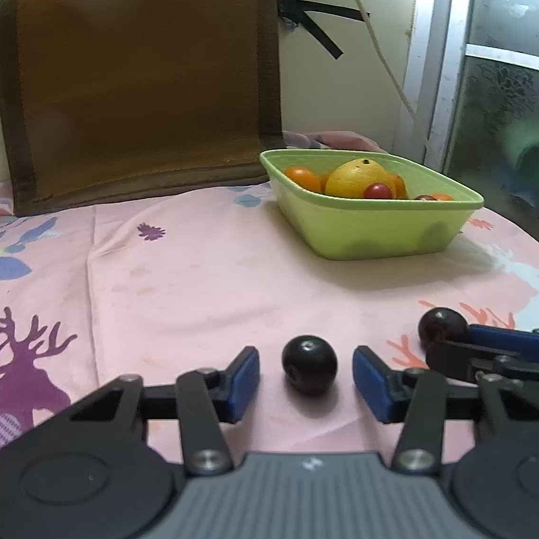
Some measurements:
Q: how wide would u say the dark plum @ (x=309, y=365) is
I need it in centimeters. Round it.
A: Best guess: 2 centimeters.
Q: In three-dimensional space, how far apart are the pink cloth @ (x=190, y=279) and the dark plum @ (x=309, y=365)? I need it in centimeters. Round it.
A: approx 12 centimeters
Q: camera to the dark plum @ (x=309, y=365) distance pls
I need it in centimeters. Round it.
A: It's roughly 14 centimeters from the lens.
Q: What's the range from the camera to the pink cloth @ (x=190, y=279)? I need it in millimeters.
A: It's 226 millimeters away.
